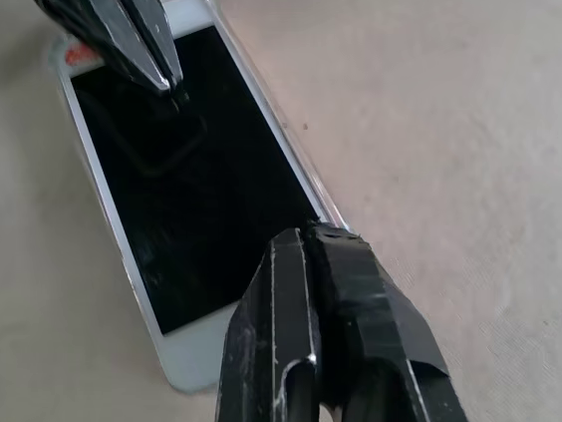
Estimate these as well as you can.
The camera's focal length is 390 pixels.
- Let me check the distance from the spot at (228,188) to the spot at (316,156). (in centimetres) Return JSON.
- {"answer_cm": 2.9}
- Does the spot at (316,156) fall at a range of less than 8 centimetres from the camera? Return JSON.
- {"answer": false}
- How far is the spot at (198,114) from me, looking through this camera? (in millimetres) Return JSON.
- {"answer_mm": 116}
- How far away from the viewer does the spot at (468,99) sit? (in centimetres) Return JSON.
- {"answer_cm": 12.1}
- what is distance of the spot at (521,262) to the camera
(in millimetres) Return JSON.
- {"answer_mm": 109}
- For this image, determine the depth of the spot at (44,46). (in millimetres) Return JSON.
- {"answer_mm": 131}
